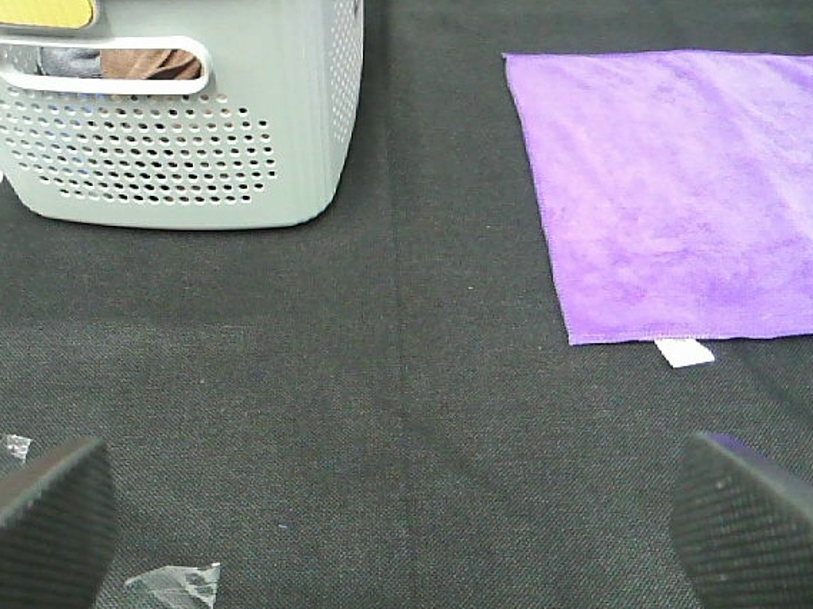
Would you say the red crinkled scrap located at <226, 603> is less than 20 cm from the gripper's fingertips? not visible
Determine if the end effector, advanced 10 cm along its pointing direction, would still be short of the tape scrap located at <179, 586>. yes
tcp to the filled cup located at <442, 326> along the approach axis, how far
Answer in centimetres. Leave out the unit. not in frame
